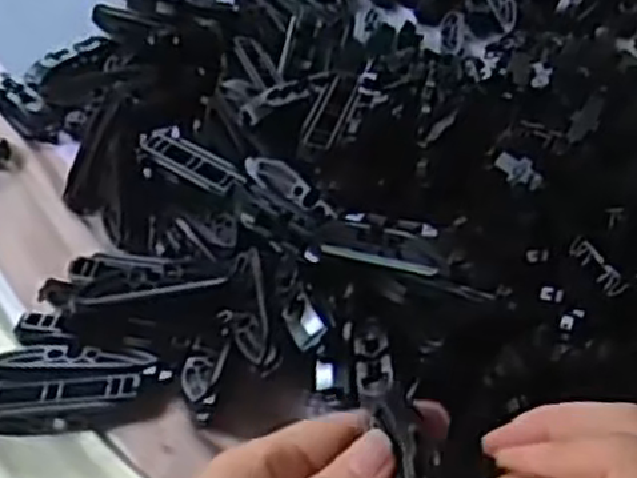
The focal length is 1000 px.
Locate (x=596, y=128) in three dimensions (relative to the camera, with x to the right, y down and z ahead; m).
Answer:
(0.131, -0.052, 0.464)

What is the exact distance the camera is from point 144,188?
1.859 ft

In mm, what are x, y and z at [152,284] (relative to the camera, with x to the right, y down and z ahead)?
(-75, 21, 465)

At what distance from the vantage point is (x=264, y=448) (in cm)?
31.7

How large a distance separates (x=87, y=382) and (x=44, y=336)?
42 mm

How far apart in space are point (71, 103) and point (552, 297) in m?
0.346

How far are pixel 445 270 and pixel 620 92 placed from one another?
0.131 metres

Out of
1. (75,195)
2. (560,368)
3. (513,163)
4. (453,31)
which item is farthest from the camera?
(453,31)

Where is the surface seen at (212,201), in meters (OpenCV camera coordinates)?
(-0.057, -0.020, 0.557)

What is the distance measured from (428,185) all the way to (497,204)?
3.3cm

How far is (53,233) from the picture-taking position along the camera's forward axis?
551 millimetres

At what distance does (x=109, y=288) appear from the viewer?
466 millimetres

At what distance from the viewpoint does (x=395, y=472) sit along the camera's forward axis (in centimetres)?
30.6

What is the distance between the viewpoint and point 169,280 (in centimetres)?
46.6

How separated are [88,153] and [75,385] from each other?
180 millimetres

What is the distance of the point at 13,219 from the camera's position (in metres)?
0.561

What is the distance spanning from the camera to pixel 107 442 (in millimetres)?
435

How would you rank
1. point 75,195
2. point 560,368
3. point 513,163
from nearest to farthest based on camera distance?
point 560,368, point 513,163, point 75,195

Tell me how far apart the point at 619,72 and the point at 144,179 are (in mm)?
264

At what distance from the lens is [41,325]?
468mm

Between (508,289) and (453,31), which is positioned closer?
(508,289)

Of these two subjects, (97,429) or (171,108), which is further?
(171,108)

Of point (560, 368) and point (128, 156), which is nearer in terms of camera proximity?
point (560, 368)
